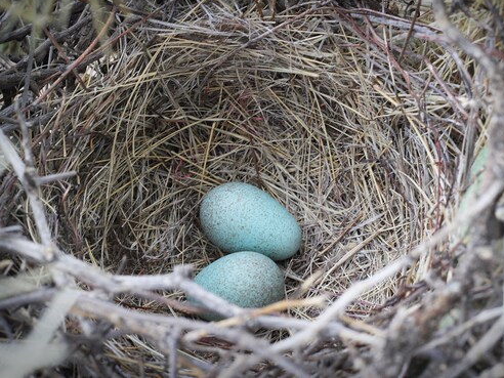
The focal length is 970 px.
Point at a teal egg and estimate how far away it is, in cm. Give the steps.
Position in the image: (249, 221)
Opposite edges: (202, 202), (301, 243)
Apparent size = sqrt((301 - 202)^2 + (243 - 202)^2) = 107 px
True size ≈ 2.8 cm
Distance = focal length * true size / apparent size = 970 * 2.8 / 107 = 25.4 cm
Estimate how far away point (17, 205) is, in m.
0.22
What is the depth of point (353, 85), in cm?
25.2
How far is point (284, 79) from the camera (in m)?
0.26
